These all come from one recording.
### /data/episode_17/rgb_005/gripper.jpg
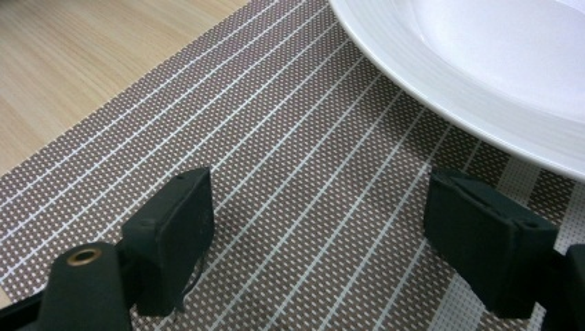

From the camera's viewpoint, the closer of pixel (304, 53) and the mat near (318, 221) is the mat near (318, 221).
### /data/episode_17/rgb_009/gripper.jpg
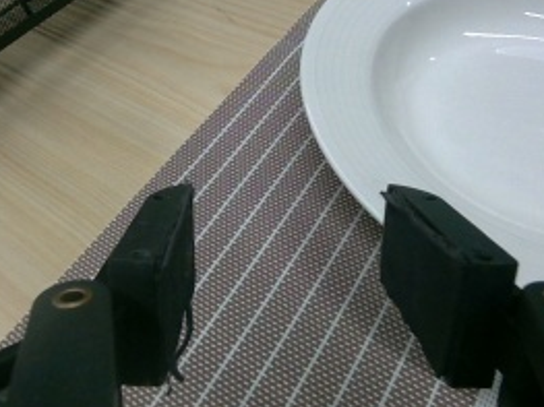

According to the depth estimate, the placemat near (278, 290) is 17 cm from the camera.
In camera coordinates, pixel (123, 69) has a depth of 25 cm.
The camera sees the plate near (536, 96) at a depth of 22 cm.
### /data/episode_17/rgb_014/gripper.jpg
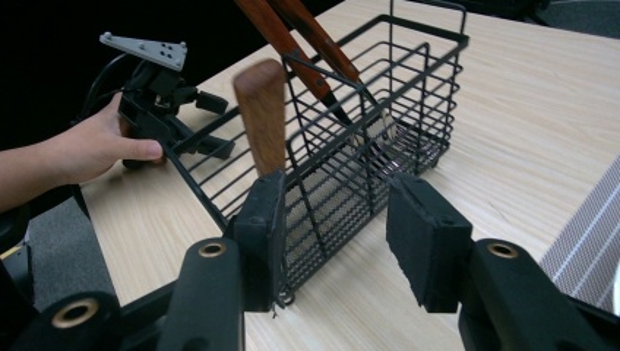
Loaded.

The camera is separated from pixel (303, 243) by 28 cm.
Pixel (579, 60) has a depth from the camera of 37 cm.
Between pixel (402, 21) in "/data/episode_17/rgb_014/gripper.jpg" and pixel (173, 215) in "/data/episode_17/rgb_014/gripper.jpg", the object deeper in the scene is pixel (173, 215) in "/data/episode_17/rgb_014/gripper.jpg".
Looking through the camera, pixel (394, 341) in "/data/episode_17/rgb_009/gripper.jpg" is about 16 cm away.
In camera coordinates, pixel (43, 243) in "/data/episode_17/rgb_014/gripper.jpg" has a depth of 127 cm.
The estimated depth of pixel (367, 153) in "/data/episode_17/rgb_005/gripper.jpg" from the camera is 12 cm.
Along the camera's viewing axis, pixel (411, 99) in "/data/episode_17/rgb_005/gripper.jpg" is 13 cm out.
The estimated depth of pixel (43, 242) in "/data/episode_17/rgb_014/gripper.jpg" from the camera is 128 cm.
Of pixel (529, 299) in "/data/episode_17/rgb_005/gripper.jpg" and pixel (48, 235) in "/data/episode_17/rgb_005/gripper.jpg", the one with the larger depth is pixel (48, 235) in "/data/episode_17/rgb_005/gripper.jpg".
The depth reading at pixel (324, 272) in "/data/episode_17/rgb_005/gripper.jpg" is 10 cm.
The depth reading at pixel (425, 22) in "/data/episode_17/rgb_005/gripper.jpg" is 15 cm.
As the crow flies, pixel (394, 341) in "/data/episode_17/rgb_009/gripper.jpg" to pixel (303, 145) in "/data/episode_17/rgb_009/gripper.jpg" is 10 cm.
